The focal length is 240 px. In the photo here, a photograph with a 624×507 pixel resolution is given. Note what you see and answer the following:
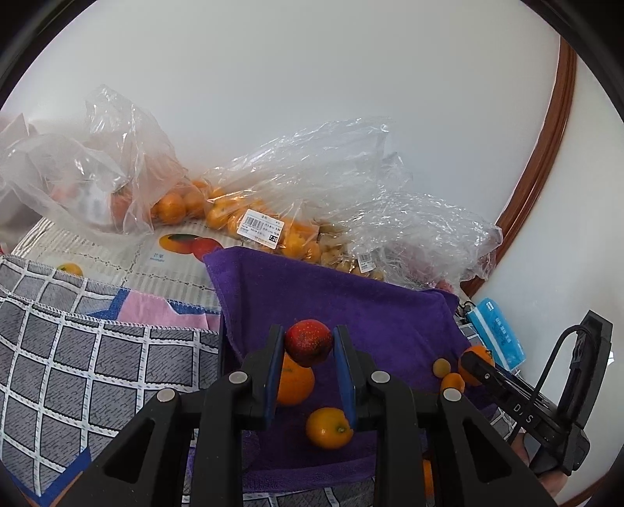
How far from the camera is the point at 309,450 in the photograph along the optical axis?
13.6 cm

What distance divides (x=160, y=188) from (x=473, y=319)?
54.8 cm

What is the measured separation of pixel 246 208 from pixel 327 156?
5.05 inches

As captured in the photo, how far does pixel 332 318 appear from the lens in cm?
25.8

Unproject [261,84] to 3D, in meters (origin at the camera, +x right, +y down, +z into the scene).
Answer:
(-0.067, -0.267, 0.263)

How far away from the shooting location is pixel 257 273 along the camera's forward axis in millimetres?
233

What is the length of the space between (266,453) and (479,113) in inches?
24.95

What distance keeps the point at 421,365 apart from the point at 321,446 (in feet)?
0.60

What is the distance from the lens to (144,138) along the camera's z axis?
13.5 centimetres

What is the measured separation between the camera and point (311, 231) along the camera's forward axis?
1.083 feet

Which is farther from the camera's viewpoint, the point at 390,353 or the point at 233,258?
the point at 390,353

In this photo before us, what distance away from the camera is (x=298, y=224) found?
0.32 metres

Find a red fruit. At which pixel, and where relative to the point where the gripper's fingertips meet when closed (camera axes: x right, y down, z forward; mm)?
[308,342], offset (1, -1, -22)

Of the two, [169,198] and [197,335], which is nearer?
[197,335]

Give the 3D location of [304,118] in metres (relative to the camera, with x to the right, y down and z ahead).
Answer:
(-0.004, -0.229, 0.309)

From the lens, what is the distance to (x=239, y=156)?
0.32 m

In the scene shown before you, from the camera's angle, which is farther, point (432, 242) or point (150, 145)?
point (432, 242)

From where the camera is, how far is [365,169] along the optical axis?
12.93 inches
